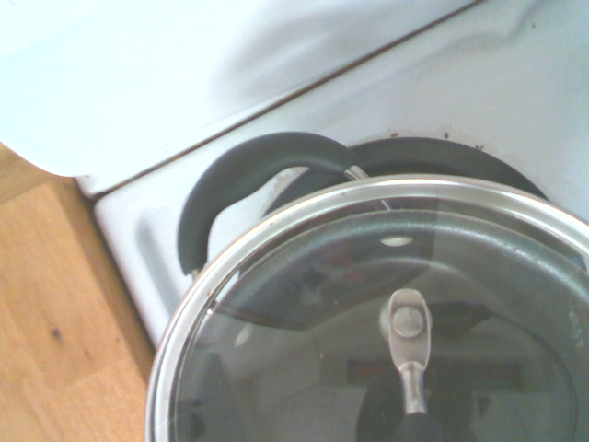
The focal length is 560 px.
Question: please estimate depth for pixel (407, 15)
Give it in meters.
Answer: About 0.284 m.

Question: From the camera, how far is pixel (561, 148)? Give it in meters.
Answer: The depth is 0.297 m.

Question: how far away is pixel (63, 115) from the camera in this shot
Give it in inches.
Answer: I'd say 9.8 in.

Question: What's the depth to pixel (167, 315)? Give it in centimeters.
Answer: Around 31.5 cm.

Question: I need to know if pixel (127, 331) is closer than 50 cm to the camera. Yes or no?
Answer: yes

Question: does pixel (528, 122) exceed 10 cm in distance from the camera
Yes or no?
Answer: yes

